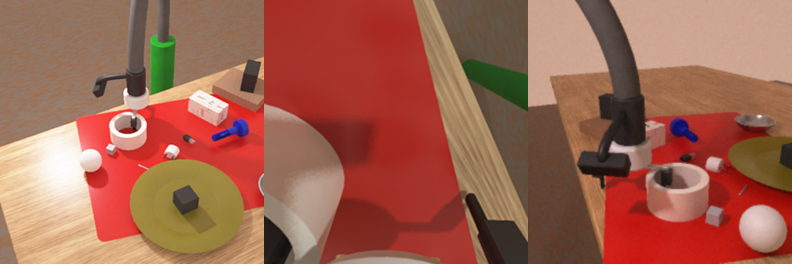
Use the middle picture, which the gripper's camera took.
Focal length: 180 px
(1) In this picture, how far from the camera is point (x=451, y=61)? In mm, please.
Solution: 89mm from the camera.
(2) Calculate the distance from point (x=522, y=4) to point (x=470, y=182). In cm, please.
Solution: It's about 107.1cm.
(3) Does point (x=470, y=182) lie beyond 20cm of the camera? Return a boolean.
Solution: false
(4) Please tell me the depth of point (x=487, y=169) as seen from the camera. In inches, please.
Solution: 4.7in or so.
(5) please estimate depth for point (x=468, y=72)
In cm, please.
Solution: Around 86.5cm.
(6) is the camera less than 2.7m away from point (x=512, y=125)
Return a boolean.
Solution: true
